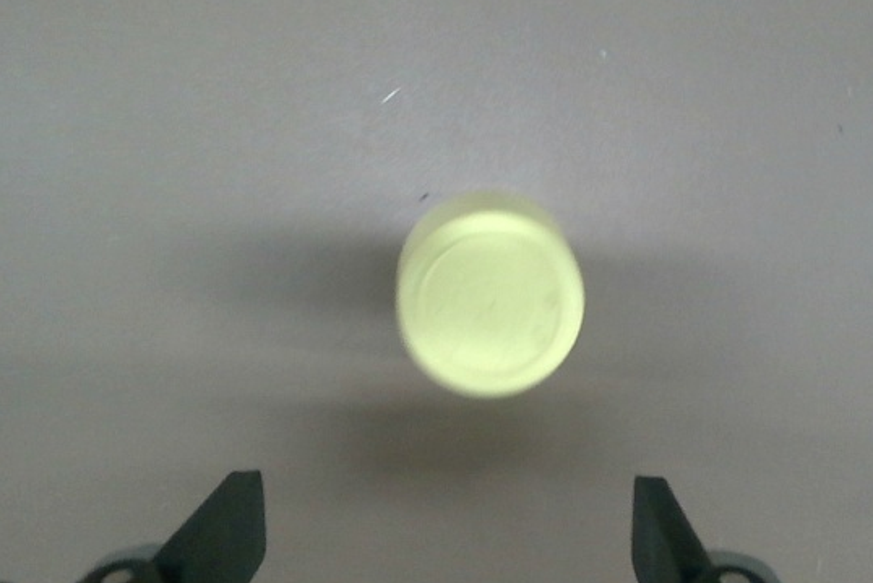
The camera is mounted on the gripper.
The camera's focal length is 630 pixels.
How should the TCP move, along its own three axes, to reach the yellow cup? Tell me briefly. Answer: 0.9 centimeters to the right, 5.3 centimeters up and 2.7 centimeters forward to reach the yellow cup.
